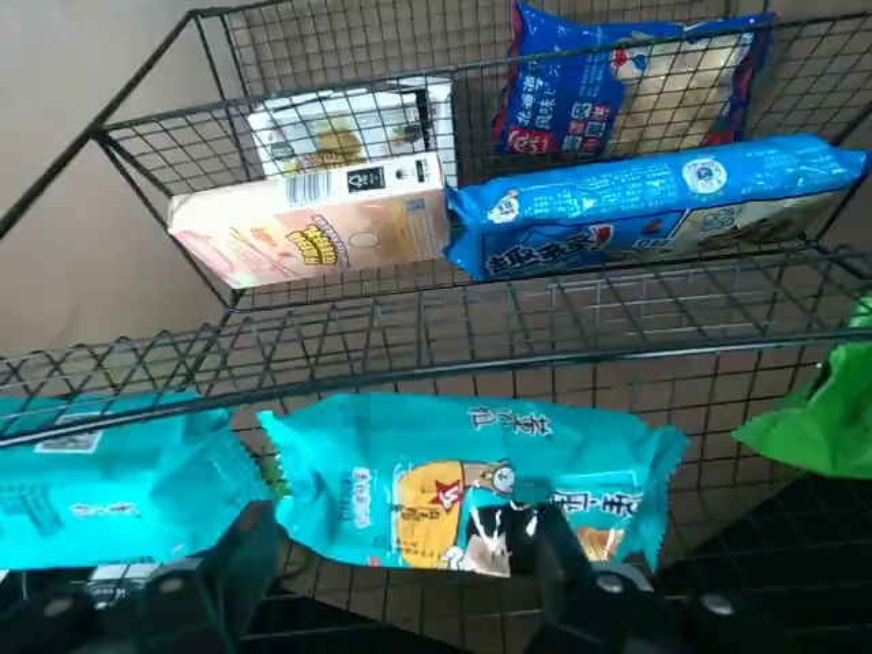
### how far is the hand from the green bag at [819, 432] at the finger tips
11.6 cm

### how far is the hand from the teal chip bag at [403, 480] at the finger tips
1.9 cm

